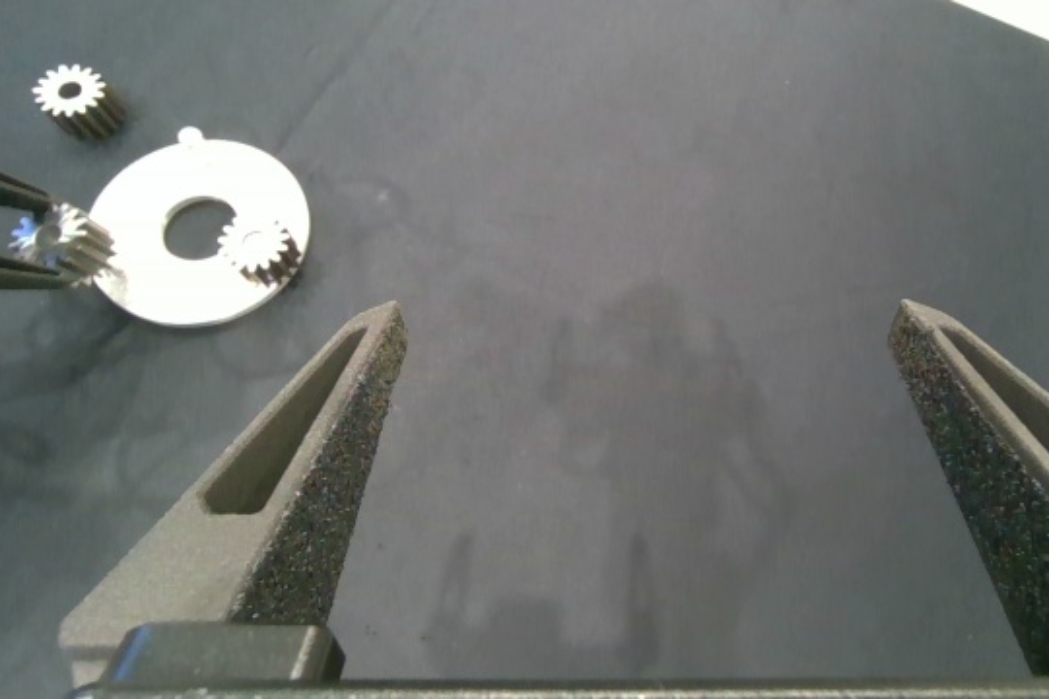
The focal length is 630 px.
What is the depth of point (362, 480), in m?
0.103
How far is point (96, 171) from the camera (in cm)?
43.7
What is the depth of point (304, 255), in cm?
43.3
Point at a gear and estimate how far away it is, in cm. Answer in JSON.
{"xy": [78, 99], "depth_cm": 42.2}
